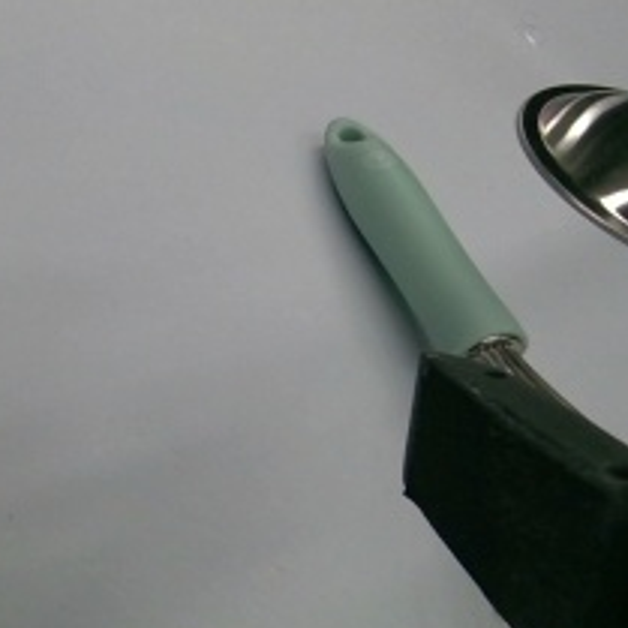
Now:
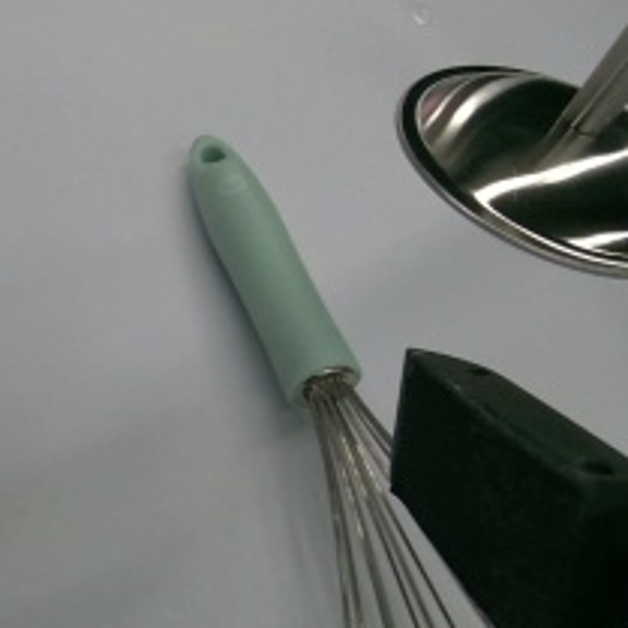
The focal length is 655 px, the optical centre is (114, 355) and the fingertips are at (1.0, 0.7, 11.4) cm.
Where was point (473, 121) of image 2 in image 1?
[593, 131]
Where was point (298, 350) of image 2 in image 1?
[457, 318]
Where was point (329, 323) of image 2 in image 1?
[489, 293]
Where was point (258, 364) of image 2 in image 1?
[409, 333]
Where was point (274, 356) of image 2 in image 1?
[428, 325]
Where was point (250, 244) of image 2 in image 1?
[400, 217]
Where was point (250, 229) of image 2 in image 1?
[400, 203]
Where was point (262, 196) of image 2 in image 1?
[408, 174]
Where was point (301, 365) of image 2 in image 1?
[463, 332]
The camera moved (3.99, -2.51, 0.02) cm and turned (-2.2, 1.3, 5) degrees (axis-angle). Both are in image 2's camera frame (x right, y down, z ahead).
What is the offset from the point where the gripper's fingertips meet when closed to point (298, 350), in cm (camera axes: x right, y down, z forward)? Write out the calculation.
Match in image 1: (457, 318)
Lens distortion: small
With the camera's turn undone = (457, 318) rotated by (2.2, -1.3, -5) degrees = (434, 264)
Disparity in x = 434 - 298 = 136 px
Pixels from centre = 434 - 114 = 320 px
Depth = (focal length × move right - pixels from centre × move ahead) / disparity = (655 × 3.99 - 320 × 0.02) / 136 = (2613.45 - 6.4) / 136 = 2607.05 / 136 = 19.2 cm
Right of the camera = (x - centre x) × depth / focal length = (298 - 114) × 19.2 / 655 = 5.4 cm
Down from the camera = (y - centre y) × depth / focal length = (350 - 355) × 19.2 / 655 = -0.1 cm
Offset = (right, down, depth) - fingertips = (5.4, -0.1, 19.2) - (1.0, 0.7, 11.4) = (4.4, -0.8, 7.8) cm
Between the fingers? no
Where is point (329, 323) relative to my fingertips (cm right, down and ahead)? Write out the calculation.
Match in image 1: (489, 293)
Lens distortion: small
With the camera's turn undone = (489, 293) rotated by (2.2, -1.3, -5) degrees = (464, 237)
Disparity in x = 464 - 329 = 135 px
Pixels from centre = 464 - 114 = 350 px
Depth = (focal length × move right - pixels from centre × move ahead) / disparity = (655 × 3.99 - 350 × 0.02) / 135 = (2613.45 - 7) / 135 = 2606.45 / 135 = 19.3 cm
Right of the camera = (x - centre x) × depth / focal length = (329 - 114) × 19.3 / 655 = 6.3 cm
Down from the camera = (y - centre y) × depth / focal length = (323 - 355) × 19.3 / 655 = -0.9 cm
Offset = (right, down, depth) - fingertips = (6.3, -0.9, 19.3) - (1.0, 0.7, 11.4) = (5.3, -1.6, 7.9) cm
Between the fingers? no
